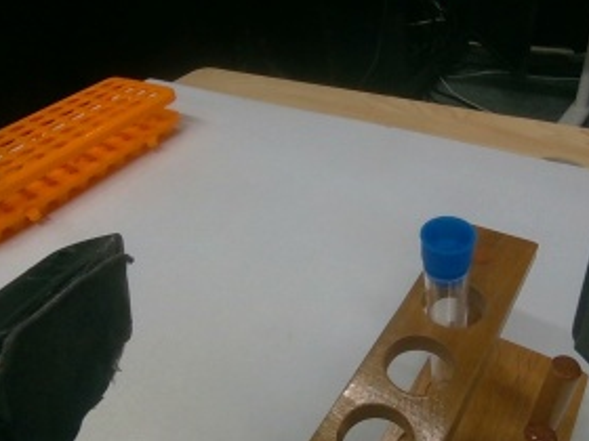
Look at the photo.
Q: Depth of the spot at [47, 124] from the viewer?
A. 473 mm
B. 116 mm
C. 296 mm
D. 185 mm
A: A
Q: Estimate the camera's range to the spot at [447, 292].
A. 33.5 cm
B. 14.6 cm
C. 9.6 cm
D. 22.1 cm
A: B
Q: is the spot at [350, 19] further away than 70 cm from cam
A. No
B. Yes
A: B
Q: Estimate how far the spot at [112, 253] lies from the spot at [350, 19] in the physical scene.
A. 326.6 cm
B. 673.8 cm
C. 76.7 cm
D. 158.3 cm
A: D
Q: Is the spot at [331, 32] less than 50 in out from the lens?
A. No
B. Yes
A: A
